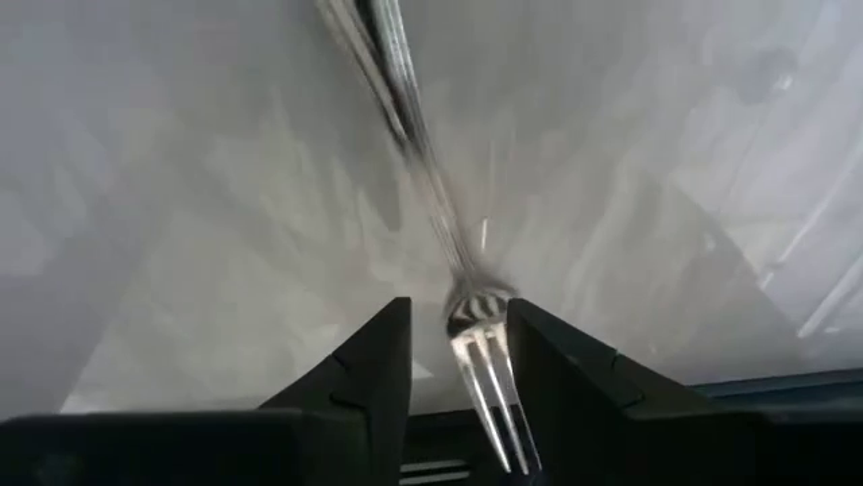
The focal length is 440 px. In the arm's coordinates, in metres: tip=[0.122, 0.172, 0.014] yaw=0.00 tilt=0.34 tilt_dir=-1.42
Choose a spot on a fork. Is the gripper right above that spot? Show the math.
Fork: pixel (430, 189)
Spot straight below the gripper: (463, 261)
Gap right in the image ~ -0.010 m
Gap up in the image ~ 0.024 m
Image right, in the arm's axes = (cos(yaw), sin(yaw)) = (cos(0.00), sin(0.00)) = (1.000, 0.000)
Image up, in the arm's axes = (-sin(yaw), cos(yaw)) = (0.000, 1.000)
Move = gap right * image right + gap up * image up = -0.010 * (1.000, 0.000) + 0.024 * (0.000, 1.000) = (-0.010, 0.024) m
New position = tip + move = (0.122, 0.172) + (-0.010, 0.024) = (0.112, 0.196) m
Distance to move = sqrt((-0.010)**2 + 0.024**2) = 0.026 m
Lined up (within 0.02 m)? 0.026 >= 0.02, so no
